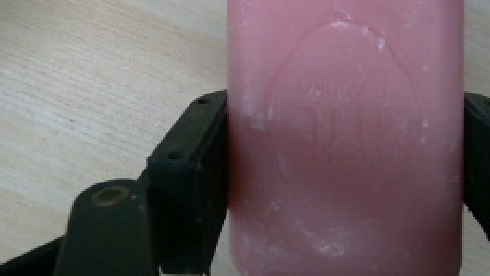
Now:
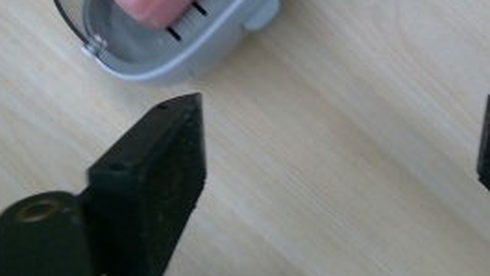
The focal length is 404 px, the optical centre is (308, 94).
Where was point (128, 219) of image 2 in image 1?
on the gripper
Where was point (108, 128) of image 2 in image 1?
out of view
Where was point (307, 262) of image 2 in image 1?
hidden
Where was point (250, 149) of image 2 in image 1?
[11, 102]
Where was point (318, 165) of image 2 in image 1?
[112, 91]
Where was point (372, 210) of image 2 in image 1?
hidden
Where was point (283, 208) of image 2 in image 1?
[88, 168]
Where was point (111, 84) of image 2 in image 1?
out of view
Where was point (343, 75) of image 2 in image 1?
out of view
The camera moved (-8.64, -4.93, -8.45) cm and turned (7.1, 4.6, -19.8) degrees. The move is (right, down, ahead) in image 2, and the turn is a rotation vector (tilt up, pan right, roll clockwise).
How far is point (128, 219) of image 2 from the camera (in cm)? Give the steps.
Same point in image 1: it moves with the camera, so can't triangulate
Depth ≈ 6.6 cm
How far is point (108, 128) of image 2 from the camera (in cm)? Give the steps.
Same point in image 1: out of view, so can't triangulate
Depth ≈ 22.4 cm
